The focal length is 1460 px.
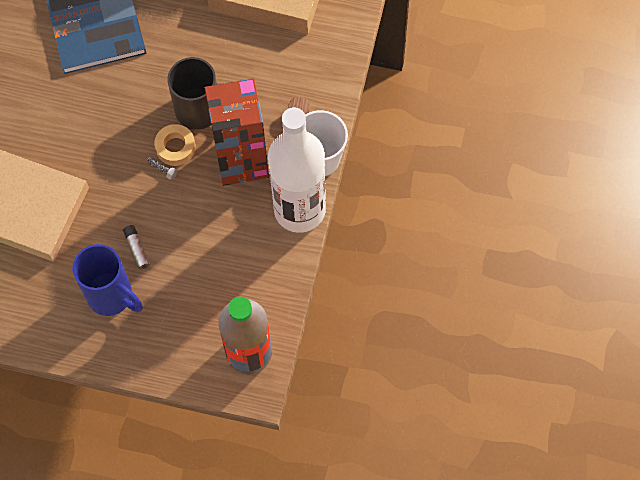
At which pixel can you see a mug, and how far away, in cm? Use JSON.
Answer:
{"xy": [191, 86], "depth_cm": 219.9}

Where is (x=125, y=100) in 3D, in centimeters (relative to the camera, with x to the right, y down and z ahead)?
(-29.3, -21.0, 220.6)

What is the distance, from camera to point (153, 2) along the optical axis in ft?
7.44

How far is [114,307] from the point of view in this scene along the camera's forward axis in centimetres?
205.7

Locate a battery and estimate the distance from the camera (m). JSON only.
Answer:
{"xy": [136, 247], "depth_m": 2.101}

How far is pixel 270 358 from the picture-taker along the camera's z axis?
205.4 centimetres

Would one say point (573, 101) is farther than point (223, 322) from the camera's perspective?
Yes

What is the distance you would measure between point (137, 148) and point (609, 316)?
101.5 cm

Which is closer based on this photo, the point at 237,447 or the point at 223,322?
the point at 223,322

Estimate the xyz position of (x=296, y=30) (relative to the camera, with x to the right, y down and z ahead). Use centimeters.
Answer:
(-3.6, -32.1, 224.1)

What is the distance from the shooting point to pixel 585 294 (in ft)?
8.98

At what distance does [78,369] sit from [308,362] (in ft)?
2.35

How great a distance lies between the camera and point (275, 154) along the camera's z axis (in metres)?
1.94

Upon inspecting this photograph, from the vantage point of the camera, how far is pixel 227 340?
6.313 feet

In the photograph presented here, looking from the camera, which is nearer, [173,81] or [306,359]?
[173,81]

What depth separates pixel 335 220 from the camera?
9.181ft

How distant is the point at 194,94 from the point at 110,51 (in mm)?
146

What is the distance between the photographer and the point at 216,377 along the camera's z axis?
204.9 cm

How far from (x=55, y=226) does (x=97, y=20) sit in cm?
34.6
